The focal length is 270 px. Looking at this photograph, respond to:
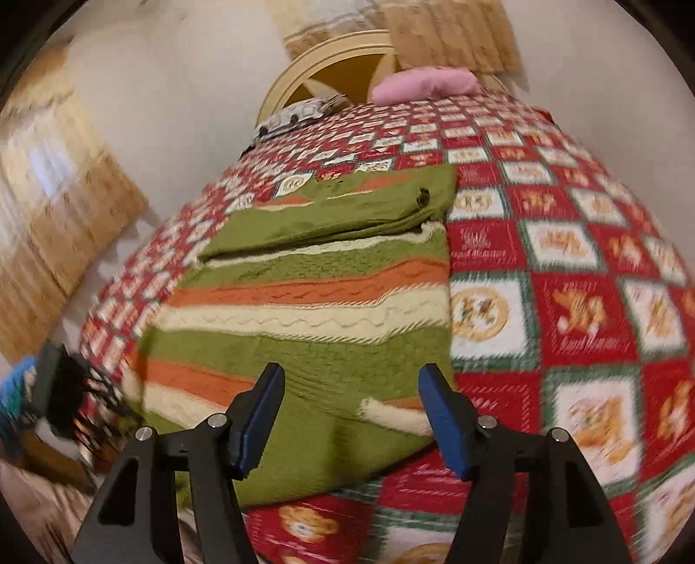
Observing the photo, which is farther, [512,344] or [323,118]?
[323,118]

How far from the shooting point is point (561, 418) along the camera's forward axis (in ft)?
0.38

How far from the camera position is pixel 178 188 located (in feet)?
5.51

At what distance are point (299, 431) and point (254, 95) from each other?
2277 mm

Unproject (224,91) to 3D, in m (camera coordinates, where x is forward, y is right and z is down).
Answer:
(1.519, -1.035, -1.718)

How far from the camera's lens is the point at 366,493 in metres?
0.13

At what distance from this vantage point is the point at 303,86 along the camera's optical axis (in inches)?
55.87

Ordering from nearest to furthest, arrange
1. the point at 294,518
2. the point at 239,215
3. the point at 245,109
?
the point at 294,518
the point at 239,215
the point at 245,109

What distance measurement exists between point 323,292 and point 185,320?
21.3 centimetres

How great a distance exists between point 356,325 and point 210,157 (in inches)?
97.18

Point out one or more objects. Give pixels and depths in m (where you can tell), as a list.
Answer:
- headboard (330,57)
- red-and-white patchwork quilt (565,269): 0.182 m
- pink pillow (426,83): 0.901 m
- striped knit sweater (313,304): 0.252 m

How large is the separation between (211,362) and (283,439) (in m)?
0.13

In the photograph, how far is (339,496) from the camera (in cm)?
13.6

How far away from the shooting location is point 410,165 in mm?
444

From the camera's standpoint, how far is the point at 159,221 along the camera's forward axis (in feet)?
5.21

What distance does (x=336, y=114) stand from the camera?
126.2cm

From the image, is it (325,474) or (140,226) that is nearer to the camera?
(325,474)

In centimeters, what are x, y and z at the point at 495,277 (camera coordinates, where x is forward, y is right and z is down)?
(20.5, 12.4, -2.0)
